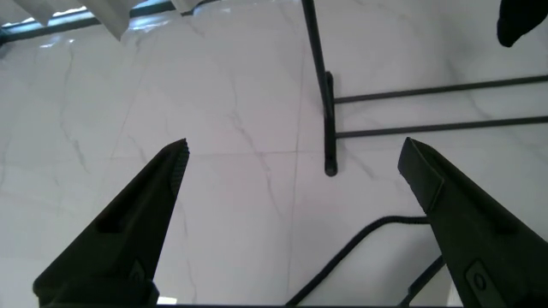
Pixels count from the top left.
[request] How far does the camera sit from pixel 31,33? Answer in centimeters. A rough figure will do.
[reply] Approximately 174 cm
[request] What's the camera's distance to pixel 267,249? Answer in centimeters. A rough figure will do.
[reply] Approximately 84 cm
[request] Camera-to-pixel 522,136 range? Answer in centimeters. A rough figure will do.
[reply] Approximately 79 cm
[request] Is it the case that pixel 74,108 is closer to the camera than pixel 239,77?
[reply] No
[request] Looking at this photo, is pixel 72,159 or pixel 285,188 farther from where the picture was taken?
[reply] Pixel 72,159
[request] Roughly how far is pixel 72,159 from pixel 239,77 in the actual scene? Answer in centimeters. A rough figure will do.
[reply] Approximately 82 cm
